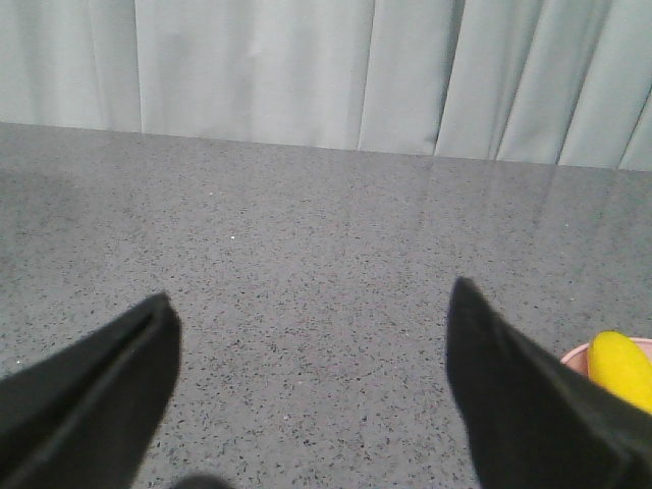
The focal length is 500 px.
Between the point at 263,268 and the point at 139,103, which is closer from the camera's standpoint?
the point at 263,268

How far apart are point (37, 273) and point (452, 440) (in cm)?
35.5

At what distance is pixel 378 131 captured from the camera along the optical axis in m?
0.732

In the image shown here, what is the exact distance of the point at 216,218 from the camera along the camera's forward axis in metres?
0.530

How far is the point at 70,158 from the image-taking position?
641mm

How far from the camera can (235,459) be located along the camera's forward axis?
28.7 cm

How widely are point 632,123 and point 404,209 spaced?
15.82 inches

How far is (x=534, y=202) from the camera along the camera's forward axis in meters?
0.625

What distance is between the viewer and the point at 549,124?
0.731 m

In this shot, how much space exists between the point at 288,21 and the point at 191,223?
31.3cm

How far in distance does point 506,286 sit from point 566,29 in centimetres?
40.4

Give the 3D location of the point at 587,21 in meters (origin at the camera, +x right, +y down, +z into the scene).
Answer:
(0.342, -0.262, 0.661)

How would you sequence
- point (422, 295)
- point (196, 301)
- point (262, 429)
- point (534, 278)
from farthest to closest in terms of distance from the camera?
point (534, 278), point (422, 295), point (196, 301), point (262, 429)

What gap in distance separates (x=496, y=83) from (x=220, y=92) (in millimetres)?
386

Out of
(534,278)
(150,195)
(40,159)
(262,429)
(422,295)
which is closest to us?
(262,429)

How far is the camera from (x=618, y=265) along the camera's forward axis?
0.507 m

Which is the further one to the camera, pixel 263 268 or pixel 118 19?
pixel 118 19

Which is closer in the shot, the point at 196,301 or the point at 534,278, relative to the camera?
the point at 196,301

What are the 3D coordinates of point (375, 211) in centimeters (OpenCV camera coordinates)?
(5.6, -1.2, 57.4)

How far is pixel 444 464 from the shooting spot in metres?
0.295

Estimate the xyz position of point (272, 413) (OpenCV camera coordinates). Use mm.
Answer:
(-34, 121, 318)

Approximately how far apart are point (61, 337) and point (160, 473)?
0.142 m

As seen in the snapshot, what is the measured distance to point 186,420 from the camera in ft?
1.012
